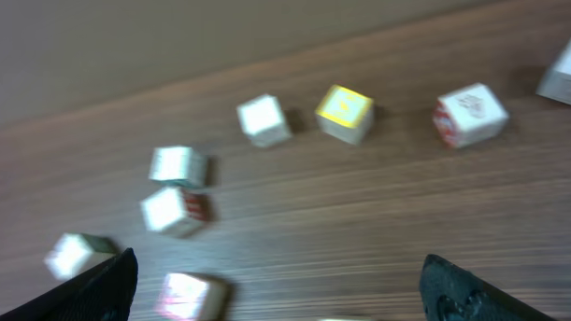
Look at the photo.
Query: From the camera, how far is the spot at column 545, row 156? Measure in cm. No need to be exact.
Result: Roughly 21 cm.
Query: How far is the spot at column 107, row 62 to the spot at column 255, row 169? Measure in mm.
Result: Roughly 196 mm.
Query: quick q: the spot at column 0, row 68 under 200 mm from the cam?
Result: No.
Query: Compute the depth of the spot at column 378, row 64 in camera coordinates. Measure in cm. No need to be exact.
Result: Roughly 28 cm.
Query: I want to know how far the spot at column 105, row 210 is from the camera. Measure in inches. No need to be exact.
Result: Roughly 12 in.
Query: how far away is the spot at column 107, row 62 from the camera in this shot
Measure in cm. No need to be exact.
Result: Roughly 31 cm.
